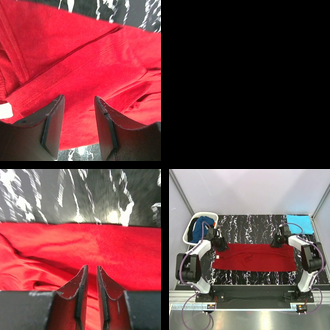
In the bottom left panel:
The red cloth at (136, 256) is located 5.7 cm from the end effector's fingertips.
